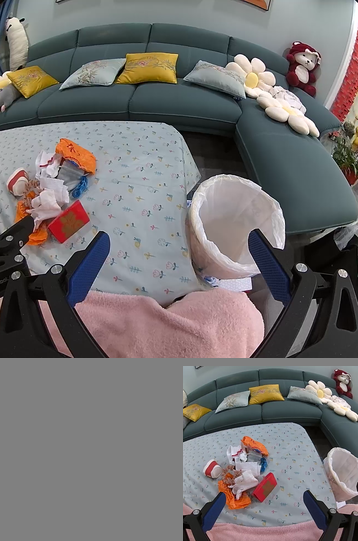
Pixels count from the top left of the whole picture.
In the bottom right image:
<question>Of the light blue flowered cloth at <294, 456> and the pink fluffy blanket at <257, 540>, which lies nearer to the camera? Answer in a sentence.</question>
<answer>Looking at the light blue flowered cloth at <294, 456> and the pink fluffy blanket at <257, 540>, the camera sits closer to the pink fluffy blanket.</answer>
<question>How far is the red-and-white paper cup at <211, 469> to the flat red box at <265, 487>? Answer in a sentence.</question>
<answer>As the crow flies, the red-and-white paper cup at <211, 469> to the flat red box at <265, 487> is 9 inches.</answer>
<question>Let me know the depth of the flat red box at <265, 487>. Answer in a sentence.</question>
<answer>The distance between the camera and the flat red box at <265, 487> comes out to 12 inches.</answer>
